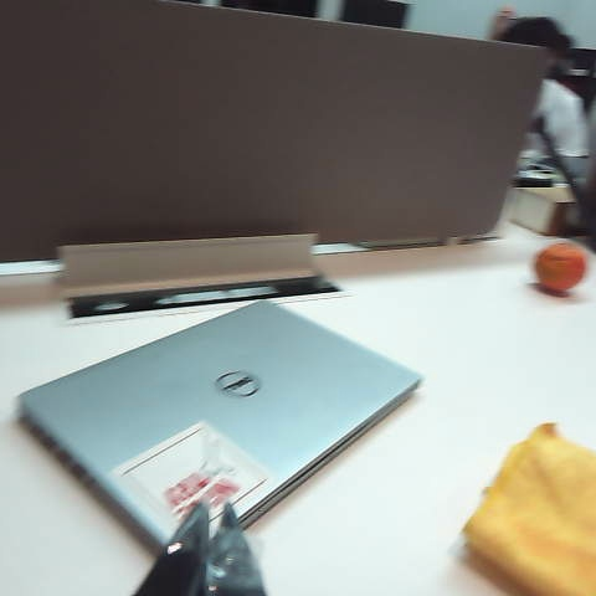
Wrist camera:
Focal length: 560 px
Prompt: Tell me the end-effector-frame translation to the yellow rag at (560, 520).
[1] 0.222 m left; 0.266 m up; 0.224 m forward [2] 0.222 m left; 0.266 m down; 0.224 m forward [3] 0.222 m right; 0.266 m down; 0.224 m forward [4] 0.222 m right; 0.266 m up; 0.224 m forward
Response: [3] 0.222 m right; 0.266 m down; 0.224 m forward

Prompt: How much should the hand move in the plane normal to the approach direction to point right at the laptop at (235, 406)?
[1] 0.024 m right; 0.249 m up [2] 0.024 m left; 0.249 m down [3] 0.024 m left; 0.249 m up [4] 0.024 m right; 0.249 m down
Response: [2] 0.024 m left; 0.249 m down

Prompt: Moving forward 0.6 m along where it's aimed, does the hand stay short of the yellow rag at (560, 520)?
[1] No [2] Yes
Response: [1] No

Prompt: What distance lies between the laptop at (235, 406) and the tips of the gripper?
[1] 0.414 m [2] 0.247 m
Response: [1] 0.414 m

